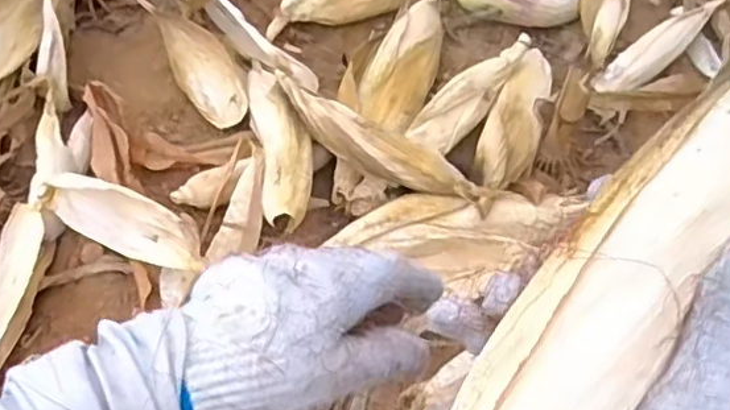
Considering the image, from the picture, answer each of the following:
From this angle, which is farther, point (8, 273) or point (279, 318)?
point (8, 273)

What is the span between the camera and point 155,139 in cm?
90.0

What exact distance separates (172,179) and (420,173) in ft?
1.015

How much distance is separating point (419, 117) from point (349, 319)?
604 mm

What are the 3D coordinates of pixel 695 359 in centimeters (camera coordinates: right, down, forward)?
(12.5, 5.9, 28.3)

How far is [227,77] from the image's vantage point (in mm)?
969

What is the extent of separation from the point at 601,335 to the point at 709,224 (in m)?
0.058

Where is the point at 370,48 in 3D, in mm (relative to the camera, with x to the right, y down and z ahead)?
(7, -211, 1009)

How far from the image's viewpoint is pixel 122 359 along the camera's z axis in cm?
30.9

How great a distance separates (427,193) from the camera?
869 mm

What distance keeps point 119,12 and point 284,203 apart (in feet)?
1.503

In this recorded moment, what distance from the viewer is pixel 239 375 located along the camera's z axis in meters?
0.319

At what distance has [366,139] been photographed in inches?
34.29

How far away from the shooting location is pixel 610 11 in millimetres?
1010

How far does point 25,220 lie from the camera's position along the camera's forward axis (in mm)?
871

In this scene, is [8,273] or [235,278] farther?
[8,273]

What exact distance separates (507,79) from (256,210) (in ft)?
1.191

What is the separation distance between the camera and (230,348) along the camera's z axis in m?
0.321

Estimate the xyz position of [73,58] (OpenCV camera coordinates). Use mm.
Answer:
(-407, -203, 1031)

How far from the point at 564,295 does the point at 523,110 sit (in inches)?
25.06
